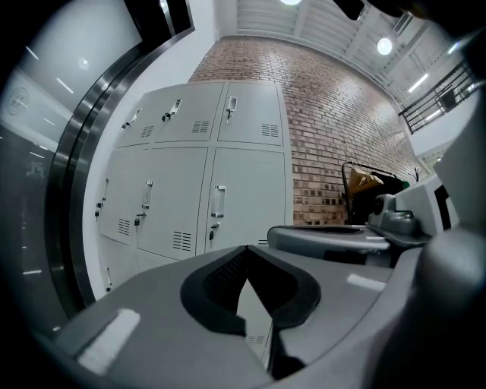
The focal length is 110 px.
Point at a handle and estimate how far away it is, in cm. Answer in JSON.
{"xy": [218, 194], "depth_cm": 37.9}
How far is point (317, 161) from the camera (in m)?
0.871
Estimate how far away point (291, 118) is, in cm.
93.7
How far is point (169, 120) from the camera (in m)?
0.430
